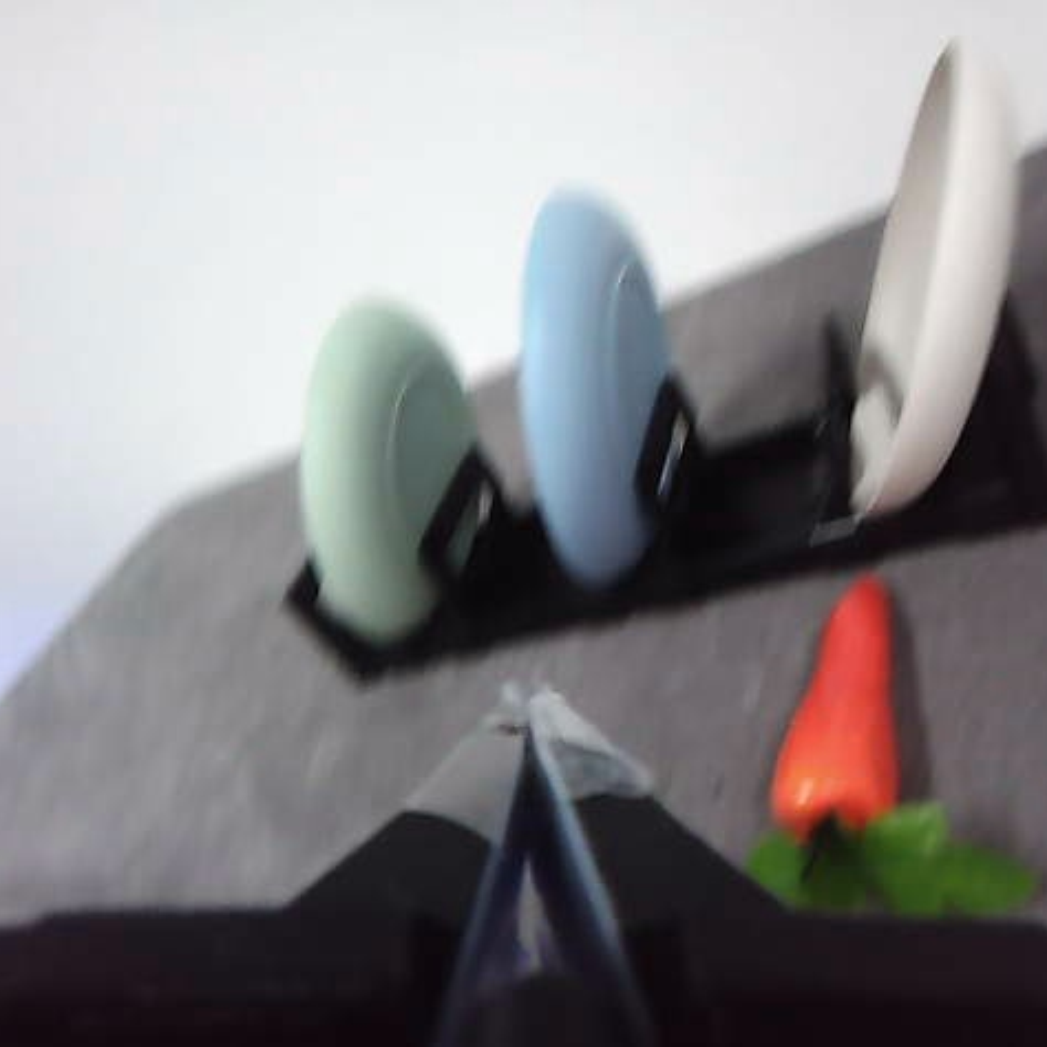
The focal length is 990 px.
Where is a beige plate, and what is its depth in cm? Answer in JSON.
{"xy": [937, 263], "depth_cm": 34.7}
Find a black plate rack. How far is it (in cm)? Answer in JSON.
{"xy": [734, 520], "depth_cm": 52.5}
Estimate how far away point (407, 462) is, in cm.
51.0
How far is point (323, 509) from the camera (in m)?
0.47
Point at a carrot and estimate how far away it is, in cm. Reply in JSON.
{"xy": [844, 721], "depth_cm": 35.4}
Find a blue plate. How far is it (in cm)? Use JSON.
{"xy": [597, 374], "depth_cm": 42.8}
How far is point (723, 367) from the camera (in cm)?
67.6
